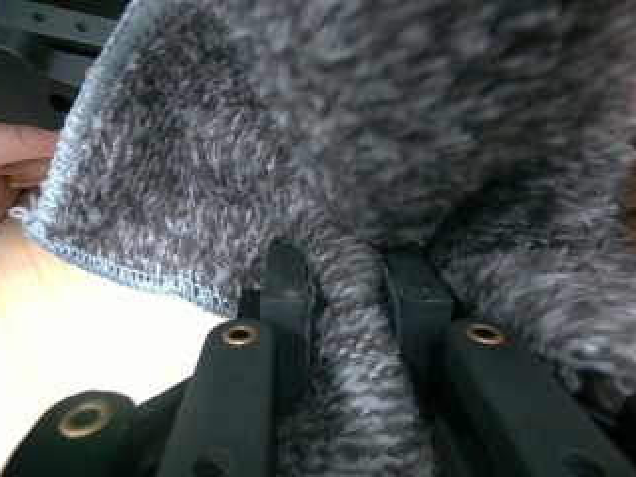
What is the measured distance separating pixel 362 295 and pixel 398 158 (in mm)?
28

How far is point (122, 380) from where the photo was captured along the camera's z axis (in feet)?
0.506

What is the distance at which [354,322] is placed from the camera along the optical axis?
77 mm

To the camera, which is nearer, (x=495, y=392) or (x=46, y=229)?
(x=495, y=392)

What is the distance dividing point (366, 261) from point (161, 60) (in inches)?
2.30

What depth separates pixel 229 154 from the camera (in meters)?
0.095

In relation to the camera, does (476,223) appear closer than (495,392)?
No

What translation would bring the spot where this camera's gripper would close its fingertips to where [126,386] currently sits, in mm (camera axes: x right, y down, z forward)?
(-73, 47, 40)

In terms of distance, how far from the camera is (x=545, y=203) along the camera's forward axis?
81 mm

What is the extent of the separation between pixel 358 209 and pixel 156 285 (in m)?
0.056

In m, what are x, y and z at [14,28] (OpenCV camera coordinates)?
(-0.071, -0.049, 0.097)

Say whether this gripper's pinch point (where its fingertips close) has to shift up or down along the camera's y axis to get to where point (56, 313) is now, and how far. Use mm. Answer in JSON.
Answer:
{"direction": "down", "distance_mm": 24}

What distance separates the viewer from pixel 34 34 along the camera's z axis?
99mm

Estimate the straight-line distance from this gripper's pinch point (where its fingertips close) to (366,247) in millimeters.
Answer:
25

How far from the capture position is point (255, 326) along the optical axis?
6.9 centimetres

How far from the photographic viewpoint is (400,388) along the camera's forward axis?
71 mm

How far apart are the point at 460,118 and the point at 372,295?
0.036 meters

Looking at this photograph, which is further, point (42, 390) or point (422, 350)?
point (42, 390)

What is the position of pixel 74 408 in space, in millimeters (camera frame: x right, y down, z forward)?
(-32, 22, 55)

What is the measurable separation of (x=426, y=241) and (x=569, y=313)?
29 millimetres

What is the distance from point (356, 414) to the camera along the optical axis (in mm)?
68

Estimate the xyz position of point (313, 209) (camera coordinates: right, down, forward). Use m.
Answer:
(-0.001, -0.006, 0.093)

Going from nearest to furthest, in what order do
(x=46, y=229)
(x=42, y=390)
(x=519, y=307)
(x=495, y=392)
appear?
(x=495, y=392), (x=519, y=307), (x=46, y=229), (x=42, y=390)

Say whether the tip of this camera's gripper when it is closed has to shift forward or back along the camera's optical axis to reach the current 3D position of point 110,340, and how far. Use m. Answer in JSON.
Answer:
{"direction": "forward", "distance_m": 0.048}

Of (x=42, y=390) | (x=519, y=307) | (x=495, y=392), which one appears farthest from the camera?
(x=42, y=390)

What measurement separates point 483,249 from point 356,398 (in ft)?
0.129

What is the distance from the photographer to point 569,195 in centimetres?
8.0
